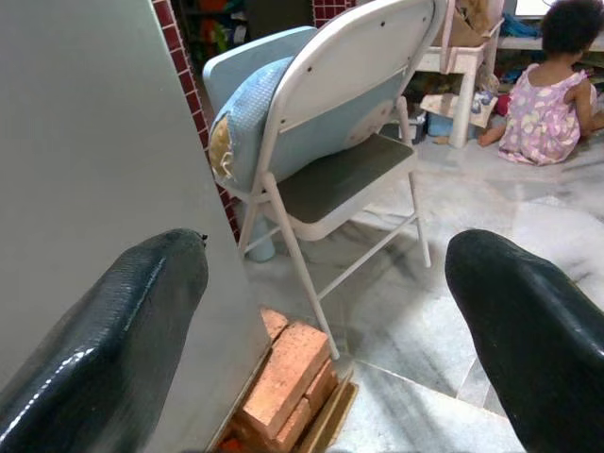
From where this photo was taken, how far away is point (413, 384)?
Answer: 854 mm
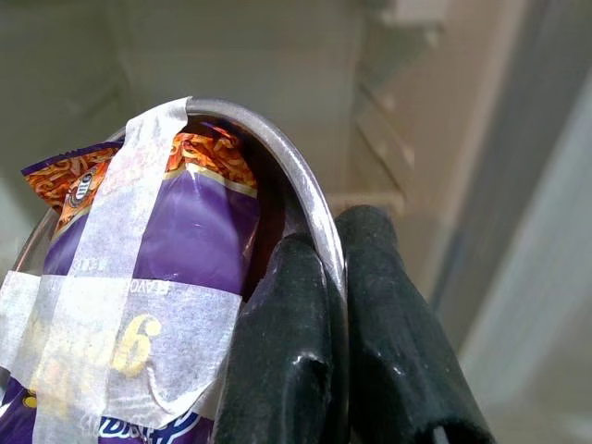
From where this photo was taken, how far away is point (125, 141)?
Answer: 131 mm
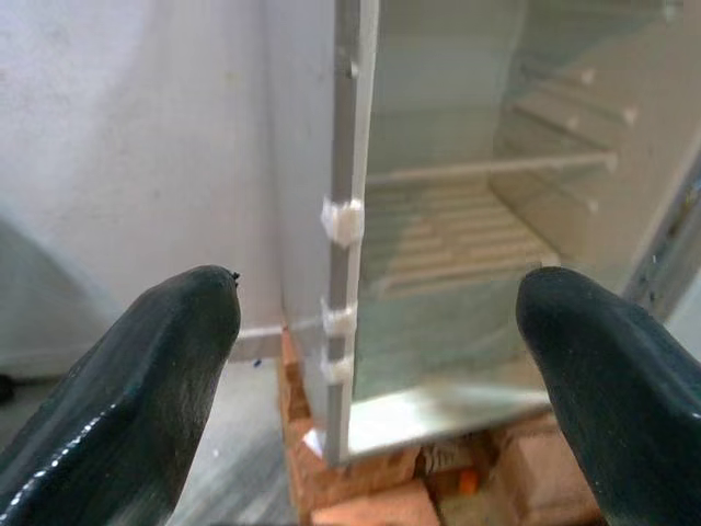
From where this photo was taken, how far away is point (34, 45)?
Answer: 617 mm
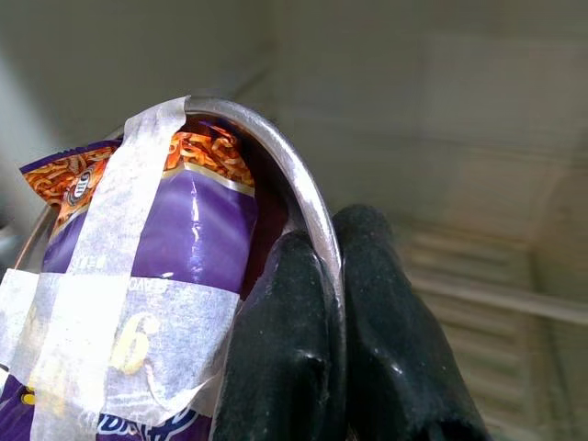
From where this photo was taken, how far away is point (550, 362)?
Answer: 369 mm
